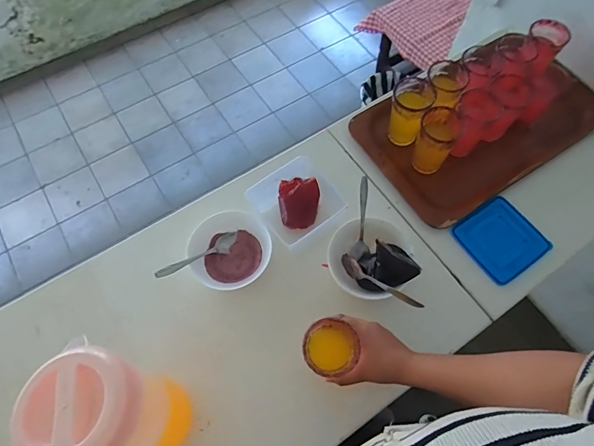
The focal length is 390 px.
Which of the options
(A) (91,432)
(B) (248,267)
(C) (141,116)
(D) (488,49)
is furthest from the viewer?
(C) (141,116)

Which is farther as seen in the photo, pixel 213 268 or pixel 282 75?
pixel 282 75

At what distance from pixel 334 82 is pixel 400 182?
1219 mm

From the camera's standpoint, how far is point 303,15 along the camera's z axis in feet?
6.856

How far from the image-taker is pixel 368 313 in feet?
2.299

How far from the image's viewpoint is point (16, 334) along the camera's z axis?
26.66 inches

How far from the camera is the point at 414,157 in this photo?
804 millimetres

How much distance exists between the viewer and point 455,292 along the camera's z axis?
2.321ft

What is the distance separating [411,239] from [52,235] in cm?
144.0

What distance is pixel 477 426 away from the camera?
260 millimetres

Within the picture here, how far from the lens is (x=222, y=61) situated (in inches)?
76.08

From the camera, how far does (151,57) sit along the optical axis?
1949 mm

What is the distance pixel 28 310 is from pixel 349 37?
6.040ft

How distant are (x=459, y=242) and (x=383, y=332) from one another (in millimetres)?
273

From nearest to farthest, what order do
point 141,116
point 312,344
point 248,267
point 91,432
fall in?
point 91,432
point 312,344
point 248,267
point 141,116

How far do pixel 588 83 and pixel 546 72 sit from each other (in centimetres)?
18.0

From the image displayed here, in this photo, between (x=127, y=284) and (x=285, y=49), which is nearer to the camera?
(x=127, y=284)

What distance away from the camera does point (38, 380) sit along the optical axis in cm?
44.3

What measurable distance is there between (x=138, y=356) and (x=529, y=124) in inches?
34.60

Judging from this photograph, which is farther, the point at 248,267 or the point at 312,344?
the point at 248,267

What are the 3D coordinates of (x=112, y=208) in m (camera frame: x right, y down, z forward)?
(-0.752, -0.058, 1.636)

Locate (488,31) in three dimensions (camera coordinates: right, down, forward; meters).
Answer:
(0.490, -0.487, 0.991)

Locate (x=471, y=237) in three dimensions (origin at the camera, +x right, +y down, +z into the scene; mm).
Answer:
(327, 28, 727)
